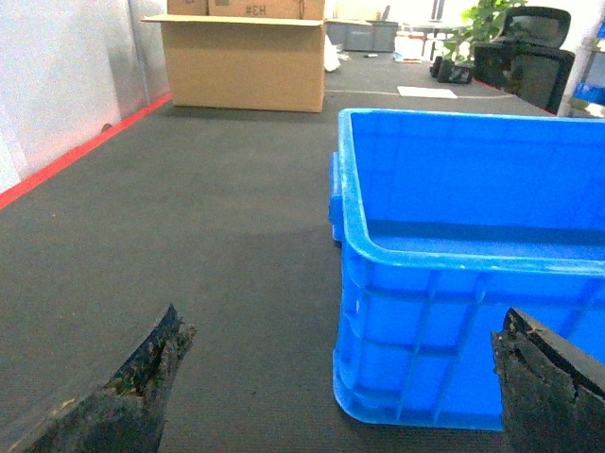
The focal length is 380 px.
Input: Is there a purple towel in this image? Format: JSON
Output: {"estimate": false}
